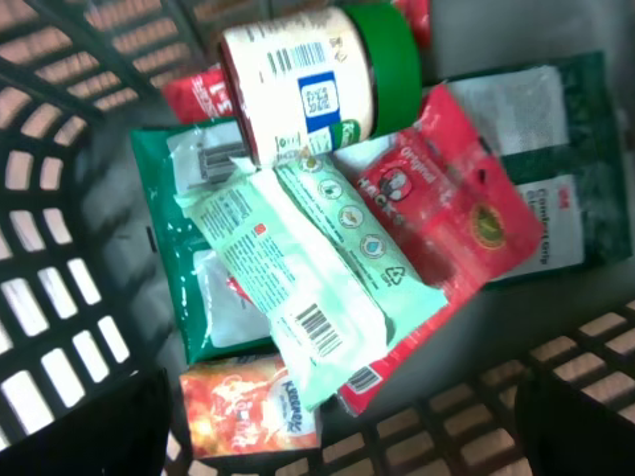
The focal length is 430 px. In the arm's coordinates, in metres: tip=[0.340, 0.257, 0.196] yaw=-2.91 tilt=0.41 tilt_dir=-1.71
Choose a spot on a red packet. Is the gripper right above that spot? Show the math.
Red packet: at (195, 93)
Where the gripper would land: (301, 291)
Offset right in the image ≈ -0.056 m
Offset up in the image ≈ 0.102 m
Image right, in the arm's axes = (cos(yaw), sin(yaw)) = (cos(-2.91), sin(-2.91)) = (-0.973, -0.230)
Image up, in the arm's axes = (-sin(yaw), cos(yaw)) = (0.230, -0.973)
Move = offset right * image right + offset up * image up = -0.056 * (-0.973, -0.230) + 0.102 * (0.230, -0.973) = (0.078, -0.086) m
Goal = tip + move = (0.340, 0.257) + (0.078, -0.086) = (0.418, 0.171) m
Length of the move = sqrt(0.078^2 + (-0.086)^2) = 0.116 m
Lined up (within 0.02 m)? 0.116 >= 0.02, so no
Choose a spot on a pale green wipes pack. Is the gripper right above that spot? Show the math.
Pale green wipes pack: at (286, 265)
Where the gripper would land: (301, 291)
Offset right in the image ≈ -0.007 m
Offset up in the image ≈ 0.012 m
Image right, in the arm's axes = (cos(yaw), sin(yaw)) = (cos(-2.91), sin(-2.91)) = (-0.973, -0.230)
Image up, in the arm's axes = (-sin(yaw), cos(yaw)) = (0.230, -0.973)
Move = offset right * image right + offset up * image up = -0.007 * (-0.973, -0.230) + 0.012 * (0.230, -0.973) = (0.010, -0.010) m
Goal = tip + move = (0.340, 0.257) + (0.010, -0.010) = (0.350, 0.247) m
Length of the move = sqrt(0.010^2 + (-0.010)^2) = 0.014 m
Lined up (within 0.02 m)? 0.014 < 0.02, so yes
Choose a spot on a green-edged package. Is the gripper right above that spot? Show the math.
Green-edged package: at (229, 332)
Where the gripper would land: (301, 291)
Offset right in the image ≈ -0.040 m
Offset up in the image ≈ -0.035 m
Image right, in the arm's axes = (cos(yaw), sin(yaw)) = (cos(-2.91), sin(-2.91)) = (-0.973, -0.230)
Image up, in the arm's axes = (-sin(yaw), cos(yaw)) = (0.230, -0.973)
Move = offset right * image right + offset up * image up = -0.040 * (-0.973, -0.230) + (-0.035) * (0.230, -0.973) = (0.031, 0.043) m
Goal = tip + move = (0.340, 0.257) + (0.031, 0.043) = (0.371, 0.300) m
Length of the move = sqrt(0.031^2 + 0.043^2) = 0.053 m
Lined up (within 0.02 m)? 0.053 >= 0.02, so no
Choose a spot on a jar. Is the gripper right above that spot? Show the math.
Jar: at (320, 65)
Where the gripper would land: (301, 291)
Offset right in the image ≈ 0.007 m
Offset up in the image ≈ 0.103 m
Image right, in the arm's axes = (cos(yaw), sin(yaw)) = (cos(-2.91), sin(-2.91)) = (-0.973, -0.230)
Image up, in the arm's axes = (-sin(yaw), cos(yaw)) = (0.230, -0.973)
Move = offset right * image right + offset up * image up = 0.007 * (-0.973, -0.230) + 0.103 * (0.230, -0.973) = (0.017, -0.102) m
Goal = tip + move = (0.340, 0.257) + (0.017, -0.102) = (0.357, 0.155) m
Length of the move = sqrt(0.017^2 + (-0.102)^2) = 0.103 m
Lined up (within 0.02 m)? 0.103 >= 0.02, so no
